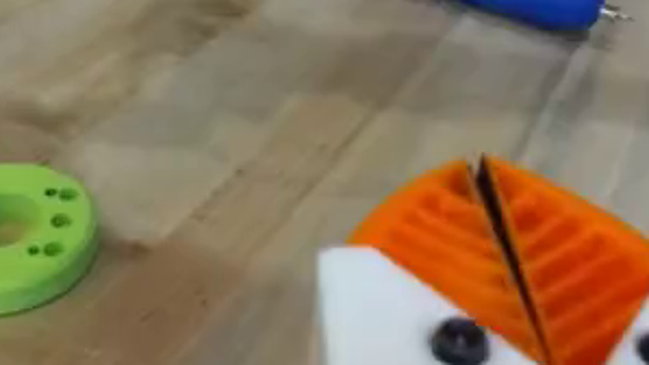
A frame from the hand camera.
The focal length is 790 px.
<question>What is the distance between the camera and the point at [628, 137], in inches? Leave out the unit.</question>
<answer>20</answer>
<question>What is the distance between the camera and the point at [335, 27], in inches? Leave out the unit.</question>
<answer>23</answer>
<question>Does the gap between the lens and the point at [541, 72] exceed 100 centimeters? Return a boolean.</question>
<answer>false</answer>
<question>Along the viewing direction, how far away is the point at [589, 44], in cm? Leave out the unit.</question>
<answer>60</answer>
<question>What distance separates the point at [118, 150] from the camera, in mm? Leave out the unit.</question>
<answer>446</answer>
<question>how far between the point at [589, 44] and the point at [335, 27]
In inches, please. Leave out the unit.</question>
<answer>8</answer>
